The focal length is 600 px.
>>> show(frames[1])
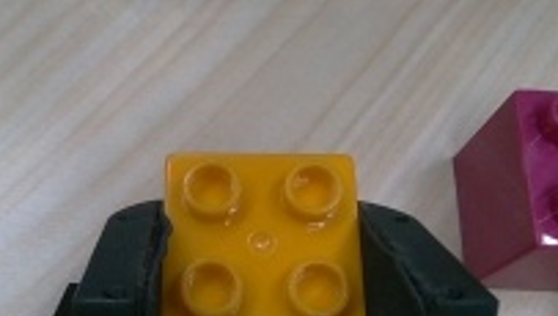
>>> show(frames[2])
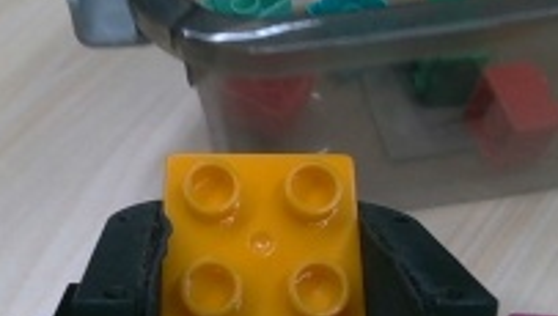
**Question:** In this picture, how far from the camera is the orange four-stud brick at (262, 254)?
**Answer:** 9.4 cm.

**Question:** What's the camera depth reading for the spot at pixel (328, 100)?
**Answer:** 16.7 cm.

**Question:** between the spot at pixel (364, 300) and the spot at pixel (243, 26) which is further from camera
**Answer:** The spot at pixel (243, 26).

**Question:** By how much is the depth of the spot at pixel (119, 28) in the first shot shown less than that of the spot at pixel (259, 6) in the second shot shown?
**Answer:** 13.5 cm.

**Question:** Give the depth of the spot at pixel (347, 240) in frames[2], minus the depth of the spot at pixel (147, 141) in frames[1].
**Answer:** -4.1 cm.

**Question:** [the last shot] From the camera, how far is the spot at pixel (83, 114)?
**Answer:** 28.6 cm.

